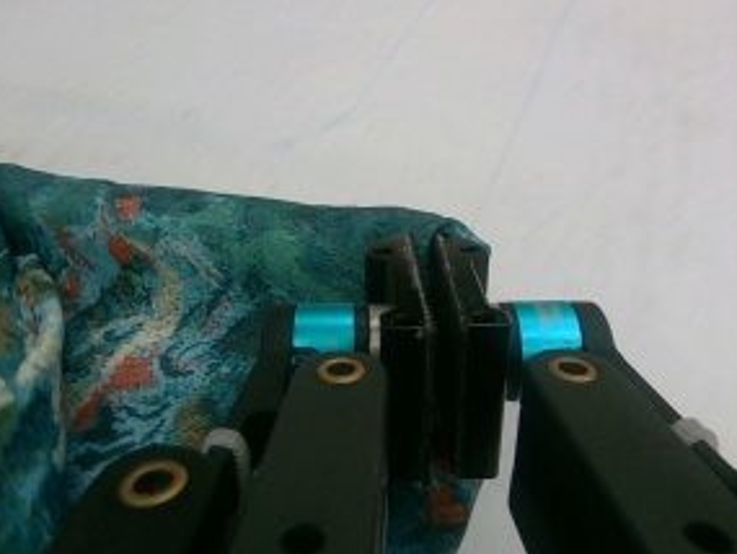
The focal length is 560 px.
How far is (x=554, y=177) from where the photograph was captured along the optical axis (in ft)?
0.669

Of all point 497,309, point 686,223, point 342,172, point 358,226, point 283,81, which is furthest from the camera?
point 283,81

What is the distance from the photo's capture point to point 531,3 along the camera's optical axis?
29.0 cm

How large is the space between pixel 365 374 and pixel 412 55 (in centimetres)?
23.1

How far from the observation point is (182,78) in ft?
0.929

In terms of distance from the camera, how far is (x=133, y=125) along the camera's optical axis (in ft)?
0.859

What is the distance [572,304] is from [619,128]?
155 millimetres

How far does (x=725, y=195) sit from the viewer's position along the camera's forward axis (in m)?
0.189

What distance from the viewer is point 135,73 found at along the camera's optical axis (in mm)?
294

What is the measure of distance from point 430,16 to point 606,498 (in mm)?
287

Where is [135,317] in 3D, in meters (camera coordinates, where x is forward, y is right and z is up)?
(0.162, -0.067, -0.012)

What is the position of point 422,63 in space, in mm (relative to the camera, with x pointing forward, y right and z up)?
(265, 25, 100)

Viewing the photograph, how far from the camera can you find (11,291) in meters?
0.174

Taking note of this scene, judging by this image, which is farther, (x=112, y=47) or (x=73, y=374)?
(x=112, y=47)

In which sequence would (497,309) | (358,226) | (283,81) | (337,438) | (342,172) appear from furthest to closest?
1. (283,81)
2. (342,172)
3. (358,226)
4. (497,309)
5. (337,438)

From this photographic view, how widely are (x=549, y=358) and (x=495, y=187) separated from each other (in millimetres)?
138

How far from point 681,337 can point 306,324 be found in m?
0.118

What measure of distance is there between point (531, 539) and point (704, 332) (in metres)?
0.111

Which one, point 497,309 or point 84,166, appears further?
point 84,166

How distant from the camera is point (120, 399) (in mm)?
147

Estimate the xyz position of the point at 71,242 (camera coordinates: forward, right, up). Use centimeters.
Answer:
(17.1, -9.1, 1.1)

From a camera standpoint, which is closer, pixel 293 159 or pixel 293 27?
pixel 293 159

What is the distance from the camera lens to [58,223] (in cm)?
17.3
